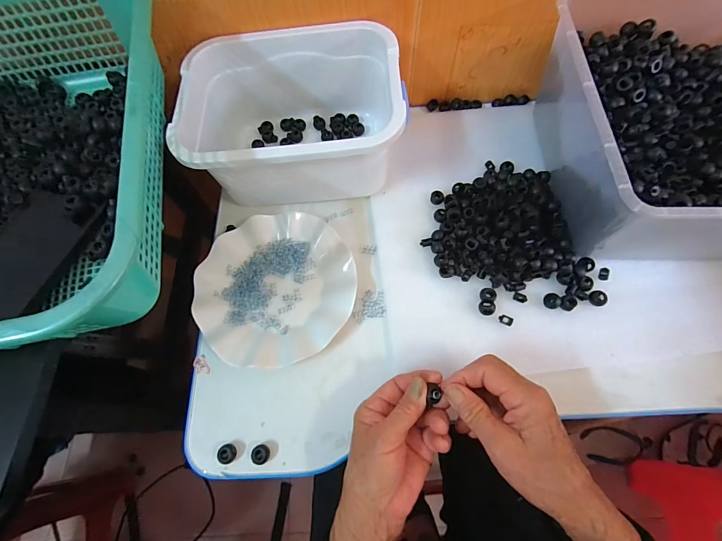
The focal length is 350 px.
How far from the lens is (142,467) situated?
951 mm

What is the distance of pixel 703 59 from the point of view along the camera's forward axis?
1.395ft

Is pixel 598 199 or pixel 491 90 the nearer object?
pixel 598 199

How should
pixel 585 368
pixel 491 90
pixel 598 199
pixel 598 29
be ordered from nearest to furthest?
pixel 598 199
pixel 585 368
pixel 598 29
pixel 491 90

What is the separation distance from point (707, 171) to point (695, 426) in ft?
2.792

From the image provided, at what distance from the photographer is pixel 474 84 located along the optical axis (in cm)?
50.0

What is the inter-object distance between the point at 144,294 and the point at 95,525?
871mm

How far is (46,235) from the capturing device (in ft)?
1.098

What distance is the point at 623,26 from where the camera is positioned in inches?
16.32

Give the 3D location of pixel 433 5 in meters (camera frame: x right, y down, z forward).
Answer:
(0.084, -0.311, 0.406)

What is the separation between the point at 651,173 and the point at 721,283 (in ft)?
0.544

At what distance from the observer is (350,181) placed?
44.5cm

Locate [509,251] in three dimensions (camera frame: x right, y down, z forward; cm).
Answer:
(16.8, -2.1, 39.3)

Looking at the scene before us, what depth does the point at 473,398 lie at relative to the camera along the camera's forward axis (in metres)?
0.294

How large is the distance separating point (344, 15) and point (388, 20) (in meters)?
0.054

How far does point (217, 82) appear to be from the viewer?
0.443 metres

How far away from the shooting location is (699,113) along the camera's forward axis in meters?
0.416

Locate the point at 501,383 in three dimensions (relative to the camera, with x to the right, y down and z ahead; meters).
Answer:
(0.115, 0.093, 0.287)

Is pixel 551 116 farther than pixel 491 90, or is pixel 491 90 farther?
pixel 491 90

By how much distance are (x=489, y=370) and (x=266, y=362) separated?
223 millimetres

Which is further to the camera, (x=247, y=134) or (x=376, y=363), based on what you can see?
(x=247, y=134)

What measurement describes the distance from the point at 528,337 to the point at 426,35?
38.8 centimetres

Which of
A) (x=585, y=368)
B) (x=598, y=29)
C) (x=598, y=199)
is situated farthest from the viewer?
(x=598, y=29)
